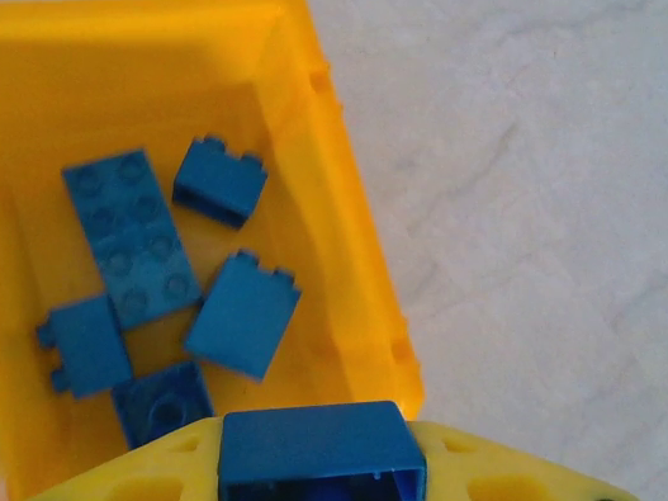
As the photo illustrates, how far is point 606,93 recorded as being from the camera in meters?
0.311

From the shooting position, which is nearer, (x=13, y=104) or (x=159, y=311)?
(x=13, y=104)

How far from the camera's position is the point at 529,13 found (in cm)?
29.9

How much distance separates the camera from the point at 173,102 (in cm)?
19.2

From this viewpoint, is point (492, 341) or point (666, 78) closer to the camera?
point (492, 341)

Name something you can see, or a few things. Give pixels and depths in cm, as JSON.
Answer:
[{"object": "marbled table", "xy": [554, 147], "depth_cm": 29.0}, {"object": "smooth orange-yellow bin", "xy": [346, 222], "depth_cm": 15.6}, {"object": "glossy blue studded brick", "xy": [321, 445], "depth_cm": 7.6}]

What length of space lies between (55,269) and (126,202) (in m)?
0.040

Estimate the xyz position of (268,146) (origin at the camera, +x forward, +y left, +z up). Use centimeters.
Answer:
(20.3, 2.7, 4.2)

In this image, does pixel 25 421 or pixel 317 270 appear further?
pixel 317 270

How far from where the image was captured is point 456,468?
0.071 metres

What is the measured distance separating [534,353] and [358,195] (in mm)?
163

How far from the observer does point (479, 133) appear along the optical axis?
0.898ft

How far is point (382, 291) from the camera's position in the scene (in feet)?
0.511

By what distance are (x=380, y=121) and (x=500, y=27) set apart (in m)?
0.101

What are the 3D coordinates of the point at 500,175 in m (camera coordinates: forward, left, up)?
(0.274, -0.090, 0.041)

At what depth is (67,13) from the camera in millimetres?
134

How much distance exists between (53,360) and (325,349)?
101mm

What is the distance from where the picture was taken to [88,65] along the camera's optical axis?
15.1 cm
